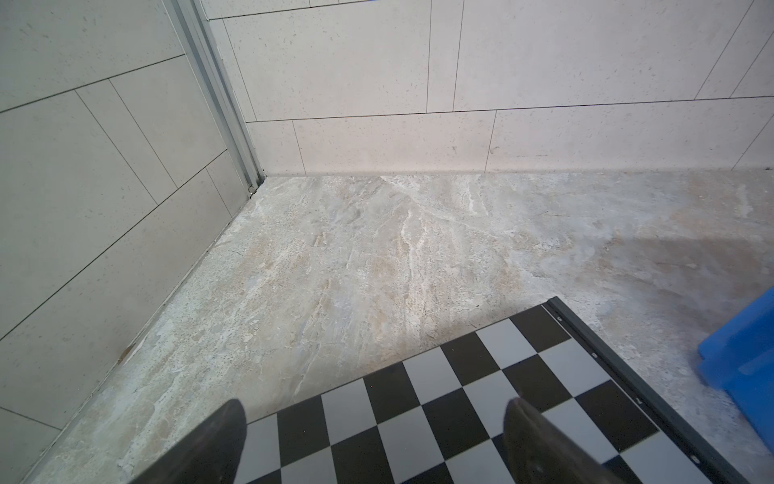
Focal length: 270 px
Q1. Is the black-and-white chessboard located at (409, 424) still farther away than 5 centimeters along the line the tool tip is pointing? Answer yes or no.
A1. No.

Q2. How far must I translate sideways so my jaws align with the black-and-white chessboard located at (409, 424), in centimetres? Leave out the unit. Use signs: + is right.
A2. 1.6

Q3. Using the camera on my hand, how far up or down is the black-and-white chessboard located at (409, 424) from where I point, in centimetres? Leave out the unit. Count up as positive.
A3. -6.0

